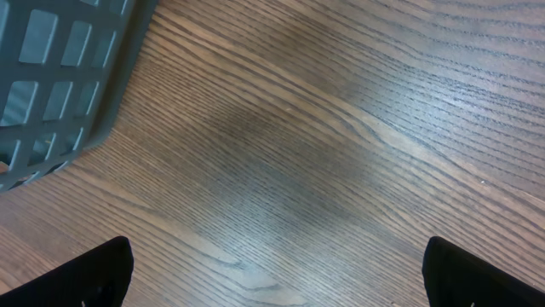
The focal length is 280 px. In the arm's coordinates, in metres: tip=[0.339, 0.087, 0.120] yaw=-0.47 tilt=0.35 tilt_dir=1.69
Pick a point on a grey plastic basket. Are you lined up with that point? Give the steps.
Grey plastic basket: at (71, 39)
Where the gripper would land: (305, 170)
Offset right in the picture ≈ -0.133 m
Offset up in the picture ≈ 0.087 m
Picture right, in the arm's axes = (cos(yaw), sin(yaw)) = (cos(-0.47), sin(-0.47)) = (0.892, -0.453)
Picture up, in the arm's axes = (-sin(yaw), cos(yaw)) = (0.453, 0.892)
Move = offset right × picture right + offset up × picture up = -0.133 × (0.892, -0.453) + 0.087 × (0.453, 0.892) = (-0.079, 0.138) m
Goal = tip + move = (0.339, 0.087) + (-0.079, 0.138) = (0.260, 0.225) m
Length of the move = √((-0.079)² + 0.138²) = 0.159 m
Lined up (within 0.02 m)? 0.159 ≥ 0.02, so no
